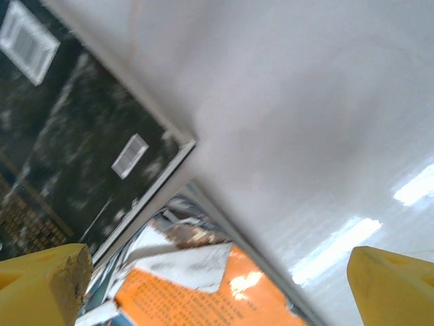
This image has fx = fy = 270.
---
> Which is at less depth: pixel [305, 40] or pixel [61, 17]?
The nearer one is pixel [305, 40].
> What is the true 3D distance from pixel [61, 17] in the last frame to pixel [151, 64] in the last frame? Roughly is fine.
I get 6 cm.
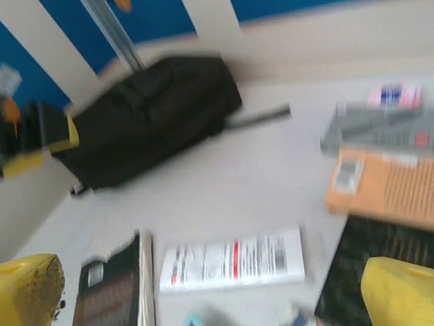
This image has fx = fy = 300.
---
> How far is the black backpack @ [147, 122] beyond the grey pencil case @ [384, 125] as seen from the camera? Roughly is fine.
The black backpack @ [147, 122] is 16 cm farther back.
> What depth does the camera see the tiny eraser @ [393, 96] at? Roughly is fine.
I'd estimate 49 cm.
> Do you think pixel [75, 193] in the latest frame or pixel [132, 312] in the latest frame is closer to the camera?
That would be pixel [132, 312] in the latest frame.
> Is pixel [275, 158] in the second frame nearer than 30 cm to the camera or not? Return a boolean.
false
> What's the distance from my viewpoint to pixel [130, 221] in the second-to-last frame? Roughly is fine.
About 16 cm.
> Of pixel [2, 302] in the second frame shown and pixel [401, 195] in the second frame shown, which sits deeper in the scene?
Pixel [401, 195] in the second frame shown, it's more distant.
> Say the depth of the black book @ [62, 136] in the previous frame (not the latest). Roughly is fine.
Estimated at 16 cm.
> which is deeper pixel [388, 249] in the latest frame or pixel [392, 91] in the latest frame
I'd go with pixel [392, 91] in the latest frame.
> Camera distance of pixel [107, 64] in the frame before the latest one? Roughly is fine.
Maybe 14 cm.
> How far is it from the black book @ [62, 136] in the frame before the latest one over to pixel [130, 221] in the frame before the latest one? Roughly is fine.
Estimated: 7 cm.
